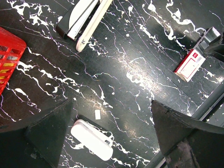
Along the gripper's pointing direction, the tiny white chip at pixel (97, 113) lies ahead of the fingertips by 7.9 centimeters.
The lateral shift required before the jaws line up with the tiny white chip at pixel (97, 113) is 3.5 centimeters to the left.
